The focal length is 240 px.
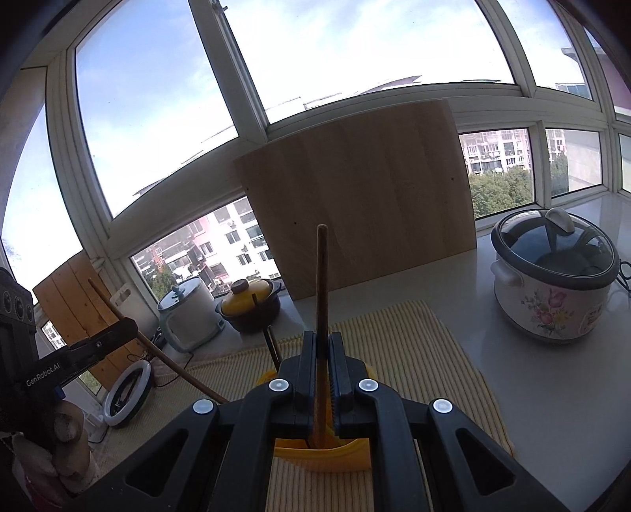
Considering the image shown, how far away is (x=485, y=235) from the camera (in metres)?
0.610

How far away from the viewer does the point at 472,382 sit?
0.288m

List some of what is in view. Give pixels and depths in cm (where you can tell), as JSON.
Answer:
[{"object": "ring light", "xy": [126, 389]}, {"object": "thin dark stick", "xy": [272, 338], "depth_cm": 27.2}, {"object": "flowered rice cooker", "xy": [552, 275]}]

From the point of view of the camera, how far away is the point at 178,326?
57.2 cm

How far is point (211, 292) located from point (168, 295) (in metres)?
0.182

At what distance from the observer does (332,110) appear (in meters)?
0.520

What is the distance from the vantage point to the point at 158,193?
1.900 feet

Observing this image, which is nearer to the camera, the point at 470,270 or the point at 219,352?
the point at 470,270

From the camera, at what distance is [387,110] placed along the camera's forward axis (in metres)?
0.449

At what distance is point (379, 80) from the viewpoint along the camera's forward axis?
0.490 meters

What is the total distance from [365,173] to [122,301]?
2.995 ft

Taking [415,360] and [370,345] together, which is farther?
[370,345]

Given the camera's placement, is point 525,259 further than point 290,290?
No

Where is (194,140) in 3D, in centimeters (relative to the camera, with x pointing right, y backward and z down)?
(-34.3, -54.0, -37.2)

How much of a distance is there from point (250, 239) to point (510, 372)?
728mm

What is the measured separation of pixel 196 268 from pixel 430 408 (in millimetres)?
844

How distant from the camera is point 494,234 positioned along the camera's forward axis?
0.344m

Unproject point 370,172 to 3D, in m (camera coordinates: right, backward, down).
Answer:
(0.123, -0.519, -0.235)
